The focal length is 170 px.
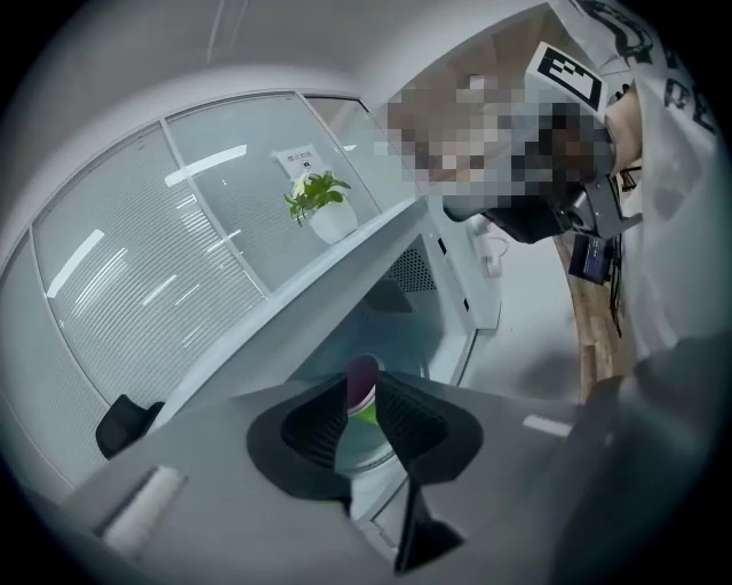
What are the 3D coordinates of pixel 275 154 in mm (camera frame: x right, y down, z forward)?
(-559, -864, 861)

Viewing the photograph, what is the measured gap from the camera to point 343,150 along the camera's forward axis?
1.192 m

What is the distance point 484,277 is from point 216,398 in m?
0.306

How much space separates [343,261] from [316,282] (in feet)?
0.083

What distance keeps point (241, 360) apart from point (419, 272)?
0.702 ft

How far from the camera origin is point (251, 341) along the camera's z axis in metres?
0.080

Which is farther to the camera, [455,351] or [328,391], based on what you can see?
[455,351]

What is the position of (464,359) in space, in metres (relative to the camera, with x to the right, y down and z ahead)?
(0.157, 0.108, 0.232)

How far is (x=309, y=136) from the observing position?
3.326 ft

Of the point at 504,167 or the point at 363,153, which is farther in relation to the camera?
the point at 363,153

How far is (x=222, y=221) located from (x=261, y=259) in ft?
0.945

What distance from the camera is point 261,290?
0.796 m

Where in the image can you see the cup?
(363, 394)

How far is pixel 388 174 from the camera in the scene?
1.570 meters

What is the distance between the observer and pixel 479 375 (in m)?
0.215

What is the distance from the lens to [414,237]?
173 millimetres

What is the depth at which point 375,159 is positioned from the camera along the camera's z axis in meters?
1.482

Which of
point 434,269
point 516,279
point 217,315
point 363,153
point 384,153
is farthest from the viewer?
point 384,153
